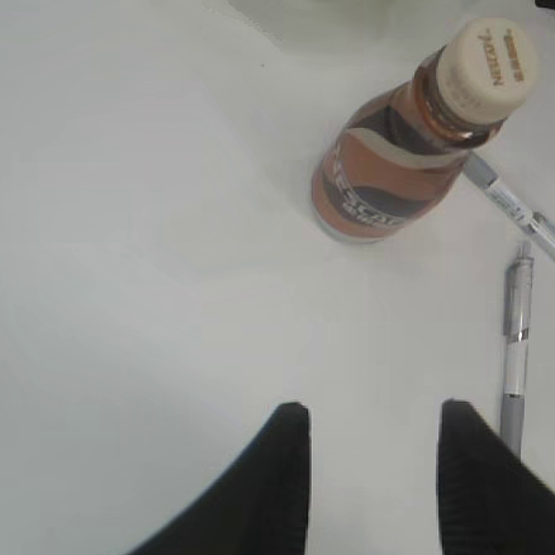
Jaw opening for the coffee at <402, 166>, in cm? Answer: I'd estimate 5 centimeters.
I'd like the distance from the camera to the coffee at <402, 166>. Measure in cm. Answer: Maybe 26 centimeters.
